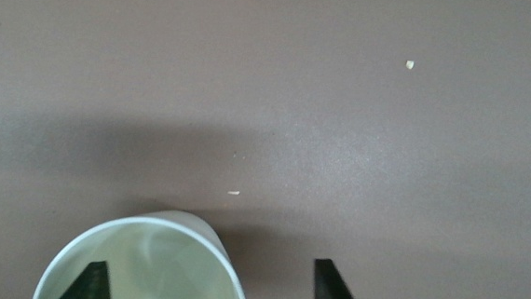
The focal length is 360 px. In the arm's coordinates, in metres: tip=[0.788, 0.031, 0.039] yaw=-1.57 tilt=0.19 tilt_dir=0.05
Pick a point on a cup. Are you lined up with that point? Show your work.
Cup: pixel (178, 298)
Going straight down, the gripper lands at: (215, 249)
Error right in the picture ≈ -0.022 m
Error up in the picture ≈ -0.029 m
Picture right, in the arm's axes = (cos(yaw), sin(yaw)) = (cos(-1.57), sin(-1.57)) = (0.001, -1.000)
Picture up, in the arm's axes = (-sin(yaw), cos(yaw)) = (1.000, 0.001)
Move = error right × picture right + error up × picture up = -0.022 × (0.001, -1.000) + (-0.029) × (1.000, 0.001) = (-0.029, 0.022) m
Goal = tip + move = (0.788, 0.031) + (-0.029, 0.022) = (0.759, 0.053) m
Length of the move = √((-0.029)² + 0.022²) = 0.036 m
Lined up (within 0.02 m)? 0.036 ≥ 0.02, so no
